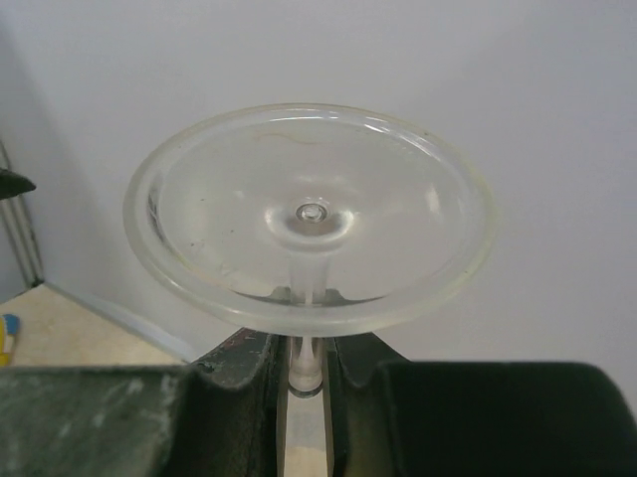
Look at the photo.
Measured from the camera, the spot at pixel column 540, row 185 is 14in away.
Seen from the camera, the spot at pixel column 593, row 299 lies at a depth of 14in.
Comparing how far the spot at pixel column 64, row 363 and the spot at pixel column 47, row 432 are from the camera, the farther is the spot at pixel column 64, row 363.
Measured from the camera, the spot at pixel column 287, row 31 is 16in away.
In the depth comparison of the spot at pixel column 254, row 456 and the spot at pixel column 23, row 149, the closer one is the spot at pixel column 254, row 456.
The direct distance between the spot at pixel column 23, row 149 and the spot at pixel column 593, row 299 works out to 36in.
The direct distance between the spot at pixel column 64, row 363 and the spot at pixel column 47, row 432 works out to 31in.
